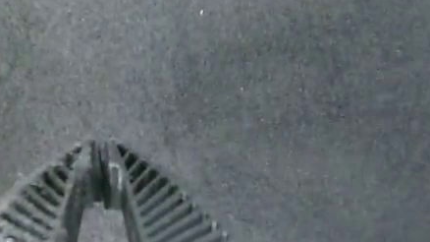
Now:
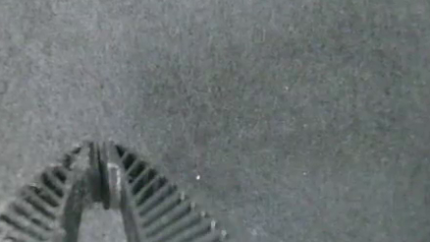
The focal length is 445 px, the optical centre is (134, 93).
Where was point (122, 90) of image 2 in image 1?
[97, 105]
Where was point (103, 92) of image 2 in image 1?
[82, 109]
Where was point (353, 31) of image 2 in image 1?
[295, 33]
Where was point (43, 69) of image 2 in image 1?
[28, 93]
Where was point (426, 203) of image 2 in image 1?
[383, 180]
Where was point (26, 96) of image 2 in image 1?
[14, 118]
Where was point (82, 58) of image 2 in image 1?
[61, 80]
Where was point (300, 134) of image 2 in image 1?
[259, 128]
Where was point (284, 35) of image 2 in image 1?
[234, 43]
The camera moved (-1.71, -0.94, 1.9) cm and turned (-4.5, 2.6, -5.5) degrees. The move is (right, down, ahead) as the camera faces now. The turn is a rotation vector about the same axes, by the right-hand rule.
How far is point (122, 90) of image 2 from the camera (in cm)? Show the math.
In image 1: (97, 105)
Lens distortion: small
With the camera's turn undone = (97, 105) rotated by (4.5, -2.6, 5.5) degrees = (77, 65)
Shift in x = 77 - 122 = -45 px
Pixels from centre = 77 - 134 = -57 px
Depth = (focal length × move right - pixels from centre × move ahead) / shift = (445 × (-1.71) - (-57) × 1.9) / (-45) = (-760.95 - (-108.3)) / (-45) = -652.65 / (-45) = 14.5 cm
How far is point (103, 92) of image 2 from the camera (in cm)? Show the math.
In image 1: (82, 109)
Lens distortion: small
With the camera's turn undone = (82, 109) rotated by (4.5, -2.6, 5.5) degrees = (62, 68)
Shift in x = 62 - 103 = -41 px
Pixels from centre = 62 - 134 = -72 px
Depth = (focal length × move right - pixels from centre × move ahead) / shift = (445 × (-1.71) - (-72) × 1.9) / (-41) = (-760.95 - (-136.8)) / (-41) = -624.15 / (-41) = 15.2 cm
